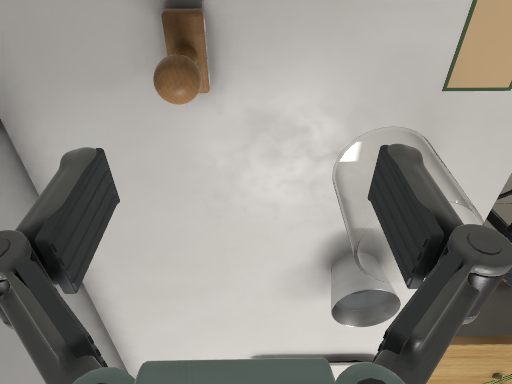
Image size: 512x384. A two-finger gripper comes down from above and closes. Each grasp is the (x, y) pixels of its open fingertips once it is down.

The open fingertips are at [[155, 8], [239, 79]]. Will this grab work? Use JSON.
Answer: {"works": false, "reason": "slips"}

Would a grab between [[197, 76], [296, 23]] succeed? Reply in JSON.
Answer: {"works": false, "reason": "finger_hits_object"}

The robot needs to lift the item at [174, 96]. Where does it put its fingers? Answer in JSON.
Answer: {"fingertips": [[144, 53], [217, 86]]}

